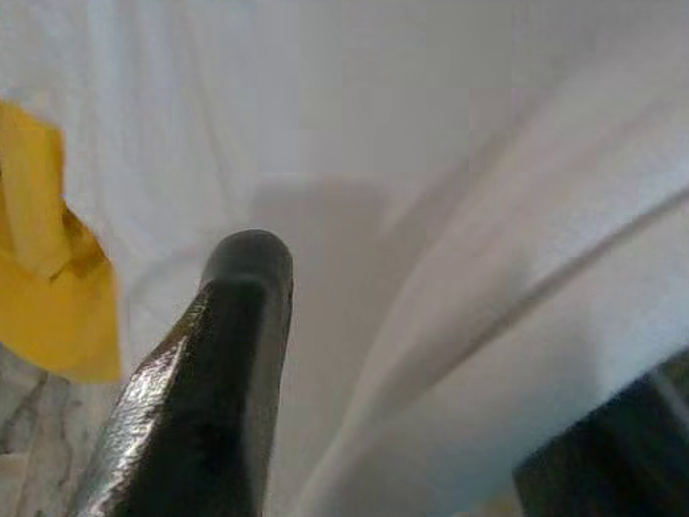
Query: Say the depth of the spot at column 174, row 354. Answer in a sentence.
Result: The spot at column 174, row 354 has a depth from the camera of 0.067 metres.
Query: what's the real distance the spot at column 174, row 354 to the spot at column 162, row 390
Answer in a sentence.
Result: From the spot at column 174, row 354 to the spot at column 162, row 390 it is 0.006 metres.
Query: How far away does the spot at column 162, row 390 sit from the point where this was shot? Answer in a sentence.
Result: The spot at column 162, row 390 lies at roughly 0.063 metres from the camera.
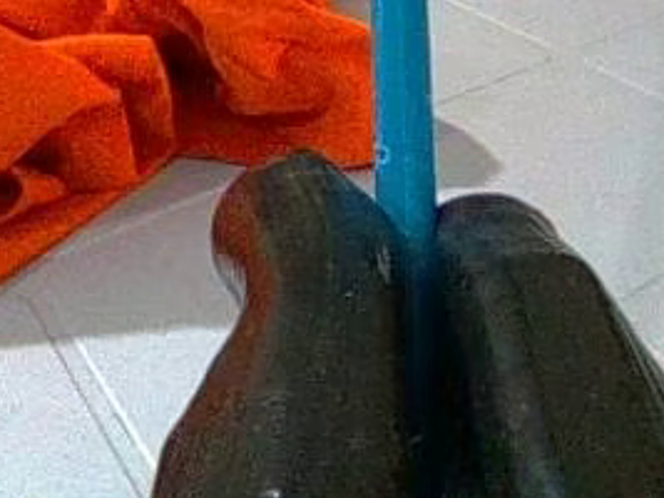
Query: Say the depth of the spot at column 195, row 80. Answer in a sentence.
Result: The spot at column 195, row 80 has a depth from the camera of 0.308 metres.
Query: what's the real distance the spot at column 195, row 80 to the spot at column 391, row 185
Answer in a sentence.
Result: From the spot at column 195, row 80 to the spot at column 391, row 185 it is 0.219 metres.
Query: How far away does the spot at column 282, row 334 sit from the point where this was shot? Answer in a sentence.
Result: The spot at column 282, row 334 lies at roughly 0.068 metres from the camera.
